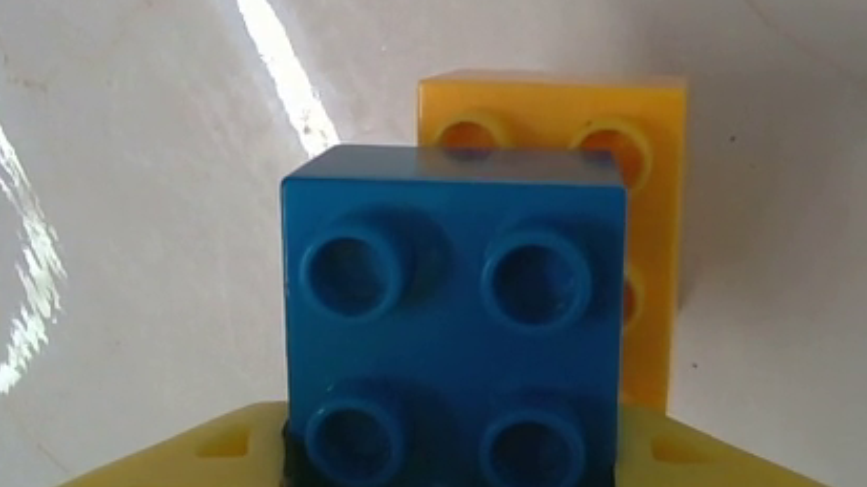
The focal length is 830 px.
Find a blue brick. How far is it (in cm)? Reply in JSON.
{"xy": [454, 324], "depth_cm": 7.4}
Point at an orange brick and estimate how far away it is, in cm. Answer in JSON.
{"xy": [653, 219], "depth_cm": 10.1}
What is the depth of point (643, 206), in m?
0.101
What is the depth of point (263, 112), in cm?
17.2
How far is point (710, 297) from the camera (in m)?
0.150
